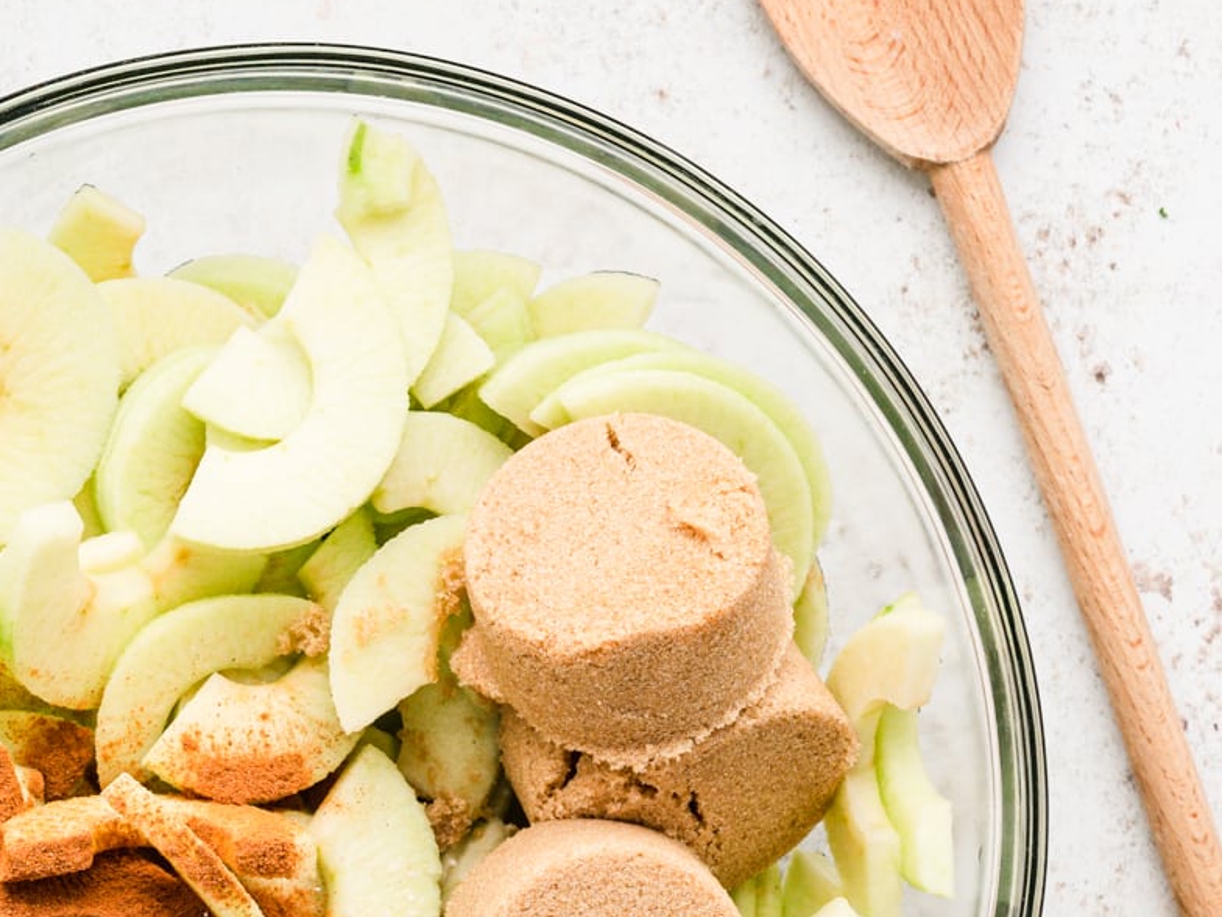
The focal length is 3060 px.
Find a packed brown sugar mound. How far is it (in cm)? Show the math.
Position in the image: (706, 778)
Edges: (515, 793), (854, 761)
Span in the image = sqrt((854 - 515)^2 + (793 - 761)^2) = 341 px
Real span ≈ 5.9 cm
Depth = focal length * real span / span in the image = 3060 * 5.9 / 341 = 52.9 cm
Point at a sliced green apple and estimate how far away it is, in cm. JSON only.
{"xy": [24, 395], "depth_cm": 53.6}
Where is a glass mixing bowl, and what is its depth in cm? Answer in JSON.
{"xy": [195, 205], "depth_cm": 59.2}
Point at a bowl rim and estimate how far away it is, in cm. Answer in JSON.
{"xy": [742, 247], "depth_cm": 57.9}
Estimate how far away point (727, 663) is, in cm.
50.9
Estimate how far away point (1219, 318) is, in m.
0.628
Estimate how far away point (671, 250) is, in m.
0.586
